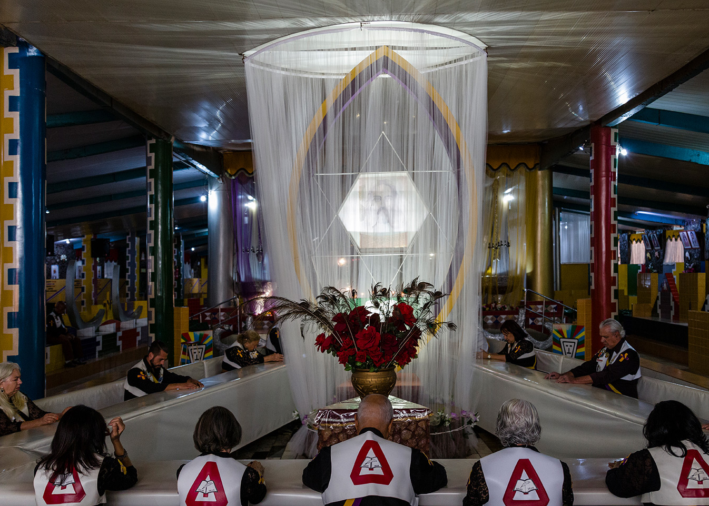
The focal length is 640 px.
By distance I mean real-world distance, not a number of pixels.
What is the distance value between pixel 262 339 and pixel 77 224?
1443 centimetres

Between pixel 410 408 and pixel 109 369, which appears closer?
pixel 410 408

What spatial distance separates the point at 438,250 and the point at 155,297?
618 cm

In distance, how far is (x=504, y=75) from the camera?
6.92 meters

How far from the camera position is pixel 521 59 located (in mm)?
6405

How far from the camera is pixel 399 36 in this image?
17.8ft

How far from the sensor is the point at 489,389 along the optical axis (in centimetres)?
564

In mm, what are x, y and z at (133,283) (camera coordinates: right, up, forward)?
(-6995, -987, 20436)

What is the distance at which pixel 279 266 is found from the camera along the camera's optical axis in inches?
199

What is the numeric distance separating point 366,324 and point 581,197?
55.4 ft

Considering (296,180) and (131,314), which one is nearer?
(296,180)

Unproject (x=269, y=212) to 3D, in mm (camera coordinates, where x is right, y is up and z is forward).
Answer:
(-666, 316, 5063)

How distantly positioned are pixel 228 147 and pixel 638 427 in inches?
365

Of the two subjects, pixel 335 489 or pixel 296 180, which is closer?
pixel 335 489

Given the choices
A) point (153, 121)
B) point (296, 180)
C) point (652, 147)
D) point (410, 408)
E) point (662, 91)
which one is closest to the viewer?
point (410, 408)

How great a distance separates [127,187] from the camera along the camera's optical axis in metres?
17.8

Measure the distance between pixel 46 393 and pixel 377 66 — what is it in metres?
5.47

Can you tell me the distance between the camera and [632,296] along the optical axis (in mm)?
13645

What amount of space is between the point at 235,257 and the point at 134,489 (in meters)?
10.3

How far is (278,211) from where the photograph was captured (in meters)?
5.05

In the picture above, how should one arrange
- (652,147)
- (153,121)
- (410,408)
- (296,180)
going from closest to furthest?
(410,408), (296,180), (153,121), (652,147)

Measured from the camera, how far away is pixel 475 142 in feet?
16.7

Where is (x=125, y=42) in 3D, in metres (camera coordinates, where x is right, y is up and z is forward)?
(-2.06, 1.89, 5.91)
